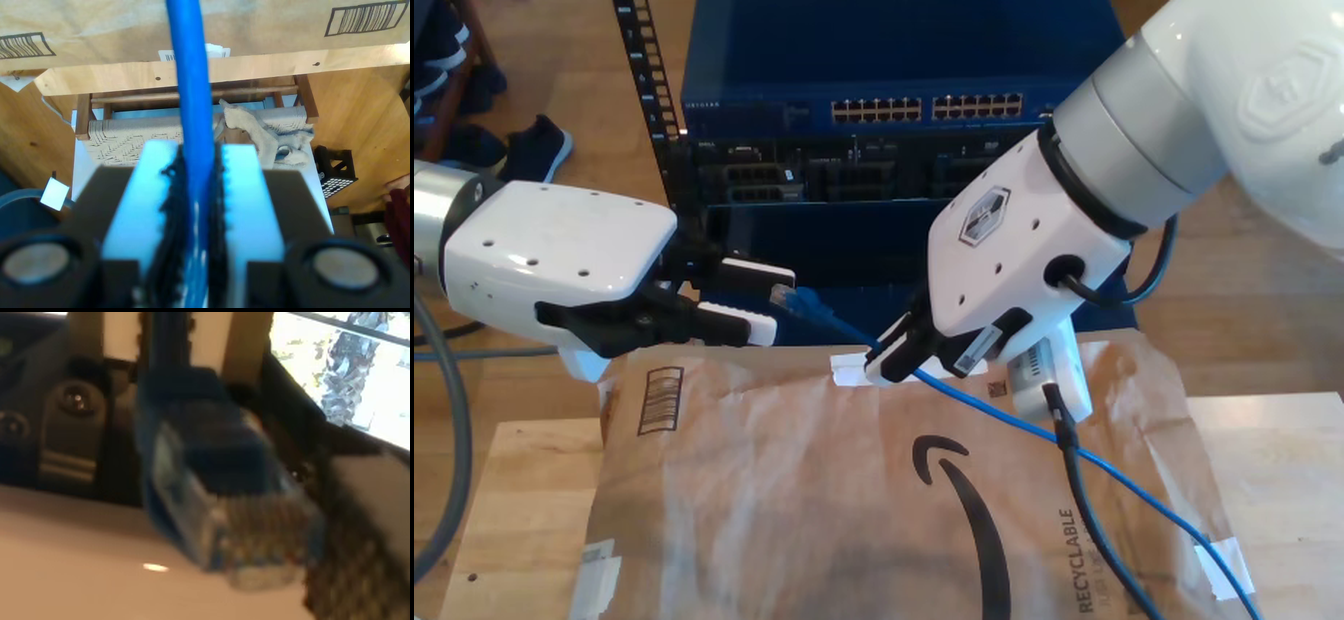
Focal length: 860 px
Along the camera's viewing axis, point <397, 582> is 89 millimetres out.
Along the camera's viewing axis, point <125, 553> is 145 millimetres out.
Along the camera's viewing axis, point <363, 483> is 107 millimetres out.
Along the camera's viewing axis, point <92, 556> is 145 millimetres out.
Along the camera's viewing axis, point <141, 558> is 145 millimetres out.
